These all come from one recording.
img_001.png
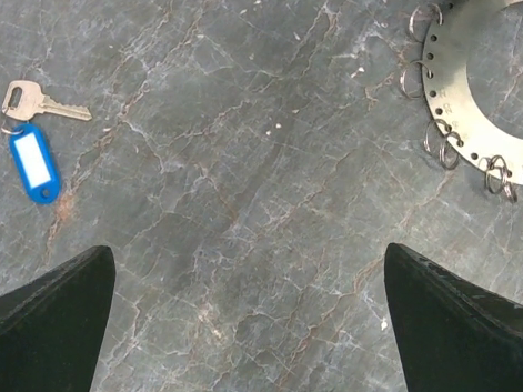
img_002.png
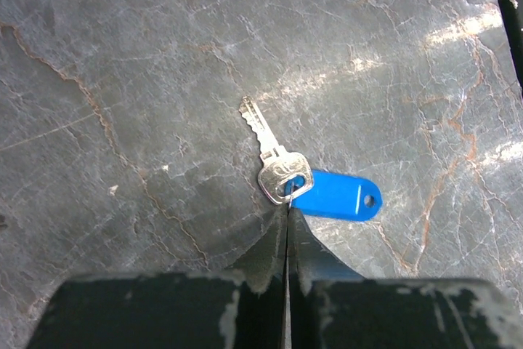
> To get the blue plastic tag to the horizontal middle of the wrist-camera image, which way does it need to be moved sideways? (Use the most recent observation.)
left
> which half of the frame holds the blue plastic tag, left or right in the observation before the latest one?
left
